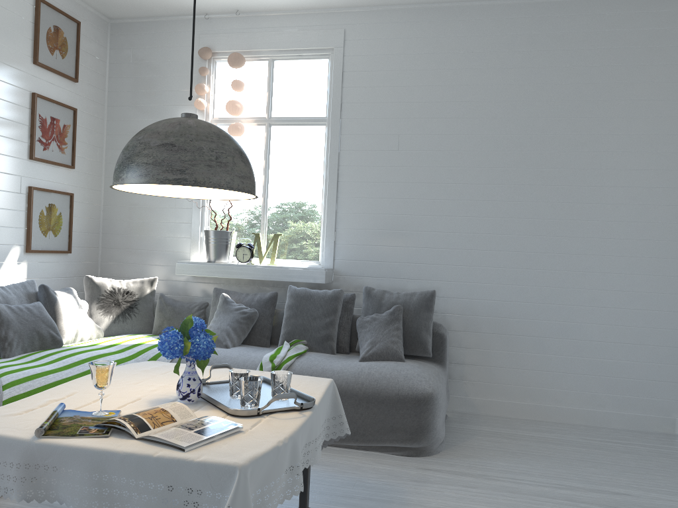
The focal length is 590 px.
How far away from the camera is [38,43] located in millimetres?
5096

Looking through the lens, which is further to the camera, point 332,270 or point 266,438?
point 332,270

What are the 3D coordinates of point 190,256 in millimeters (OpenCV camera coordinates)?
(-1493, -84, 5895)

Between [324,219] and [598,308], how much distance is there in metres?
2.56

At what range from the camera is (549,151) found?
513 cm

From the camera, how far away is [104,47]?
6.04m

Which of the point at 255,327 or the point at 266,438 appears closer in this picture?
the point at 266,438

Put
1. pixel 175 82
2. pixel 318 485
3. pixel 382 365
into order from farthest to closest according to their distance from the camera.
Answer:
pixel 175 82
pixel 382 365
pixel 318 485

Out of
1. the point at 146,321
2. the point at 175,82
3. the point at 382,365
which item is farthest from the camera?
the point at 175,82

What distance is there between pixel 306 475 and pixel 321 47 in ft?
13.2

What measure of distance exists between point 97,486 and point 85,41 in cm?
517

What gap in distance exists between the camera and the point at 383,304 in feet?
16.4

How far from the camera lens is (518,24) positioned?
17.0 ft

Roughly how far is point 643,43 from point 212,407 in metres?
4.70

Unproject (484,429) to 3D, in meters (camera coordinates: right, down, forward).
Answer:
(1.18, 1.34, 4.75)

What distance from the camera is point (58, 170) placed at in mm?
5478

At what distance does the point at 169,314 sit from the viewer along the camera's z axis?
5.38m

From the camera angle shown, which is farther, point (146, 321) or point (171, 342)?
point (146, 321)

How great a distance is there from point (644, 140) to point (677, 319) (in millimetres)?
1528

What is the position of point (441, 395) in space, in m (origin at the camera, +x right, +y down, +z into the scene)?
(0.75, 0.95, 4.25)

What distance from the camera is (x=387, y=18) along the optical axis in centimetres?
545

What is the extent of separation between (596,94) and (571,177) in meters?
0.73

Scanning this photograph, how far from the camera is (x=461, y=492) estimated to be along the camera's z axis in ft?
11.3
